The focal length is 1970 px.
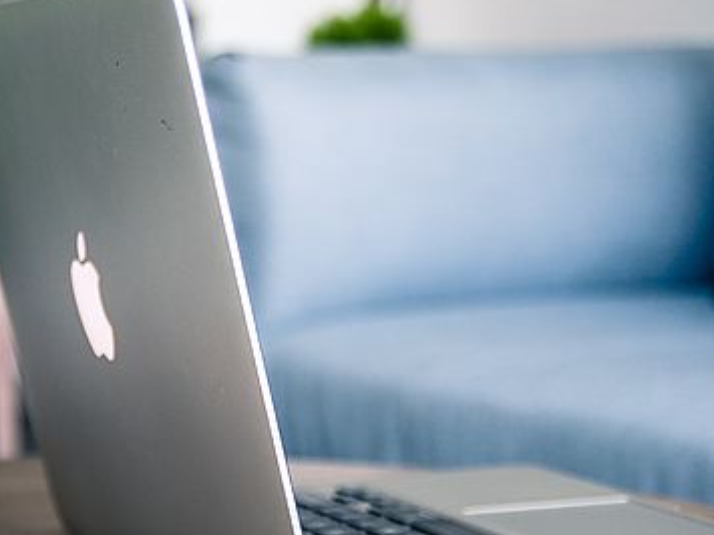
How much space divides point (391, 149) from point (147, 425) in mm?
1503

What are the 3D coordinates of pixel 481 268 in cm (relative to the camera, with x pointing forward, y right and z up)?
(236, 15, 0)

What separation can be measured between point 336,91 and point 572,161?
305mm

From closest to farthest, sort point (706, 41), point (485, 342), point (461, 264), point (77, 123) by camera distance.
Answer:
point (77, 123) < point (485, 342) < point (461, 264) < point (706, 41)

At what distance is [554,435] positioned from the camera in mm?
1659

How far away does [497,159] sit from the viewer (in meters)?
2.35

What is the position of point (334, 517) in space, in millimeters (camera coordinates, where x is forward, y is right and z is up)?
(972, -11, -124)

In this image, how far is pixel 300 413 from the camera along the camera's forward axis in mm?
2095

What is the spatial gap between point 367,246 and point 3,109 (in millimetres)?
1413

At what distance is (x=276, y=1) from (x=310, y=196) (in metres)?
2.03

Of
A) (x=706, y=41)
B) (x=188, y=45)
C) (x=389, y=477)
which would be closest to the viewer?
(x=188, y=45)

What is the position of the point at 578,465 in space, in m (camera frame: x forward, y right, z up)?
(1.62, 0.18, -0.16)

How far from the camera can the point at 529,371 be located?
5.94 ft

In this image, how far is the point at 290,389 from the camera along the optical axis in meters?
2.12

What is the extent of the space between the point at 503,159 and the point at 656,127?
21 centimetres

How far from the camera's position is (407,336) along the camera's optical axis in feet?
6.83

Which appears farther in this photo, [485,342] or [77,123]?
[485,342]

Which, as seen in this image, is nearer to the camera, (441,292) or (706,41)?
(441,292)

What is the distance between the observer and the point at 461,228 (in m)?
2.34

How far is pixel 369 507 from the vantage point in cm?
101

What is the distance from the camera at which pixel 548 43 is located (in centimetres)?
374

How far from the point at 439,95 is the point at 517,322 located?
0.35 meters

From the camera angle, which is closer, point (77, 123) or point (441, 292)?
point (77, 123)
